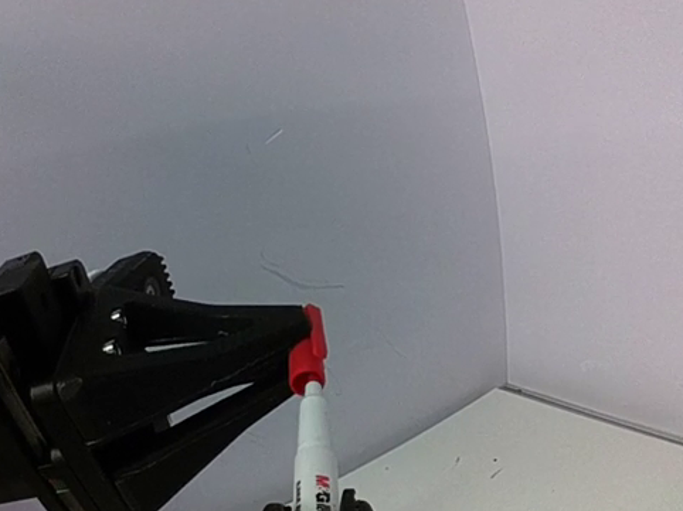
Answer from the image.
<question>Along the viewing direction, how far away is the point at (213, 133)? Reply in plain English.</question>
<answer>The point at (213, 133) is at a depth of 0.522 metres.</answer>
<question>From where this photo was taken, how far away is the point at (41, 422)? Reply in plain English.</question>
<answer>Along the camera's viewing axis, the point at (41, 422) is 0.113 metres out.</answer>
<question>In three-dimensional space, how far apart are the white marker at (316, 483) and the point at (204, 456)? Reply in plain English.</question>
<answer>Going straight from the white marker at (316, 483) to the point at (204, 456) covers 0.058 metres.</answer>
